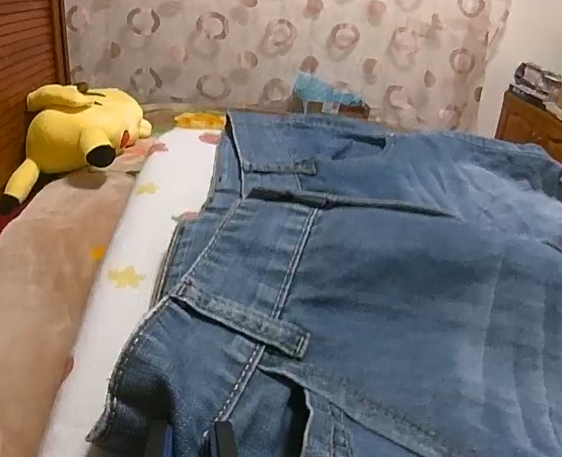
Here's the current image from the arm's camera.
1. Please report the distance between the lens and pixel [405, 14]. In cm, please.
Pixel [405, 14] sits 190 cm from the camera.
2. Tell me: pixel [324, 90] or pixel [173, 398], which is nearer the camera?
Comparing pixel [324, 90] and pixel [173, 398], the smaller distance from the camera belongs to pixel [173, 398].
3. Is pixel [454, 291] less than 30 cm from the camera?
yep
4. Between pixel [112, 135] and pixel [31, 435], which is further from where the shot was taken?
Of pixel [31, 435] and pixel [112, 135], the one sitting further away is pixel [112, 135].
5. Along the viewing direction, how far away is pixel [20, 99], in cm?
From the viewpoint of this photo, pixel [20, 99] is 82 cm away.
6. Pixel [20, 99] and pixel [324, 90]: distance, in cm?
The vector from pixel [20, 99] to pixel [324, 90] has a length of 147 cm.
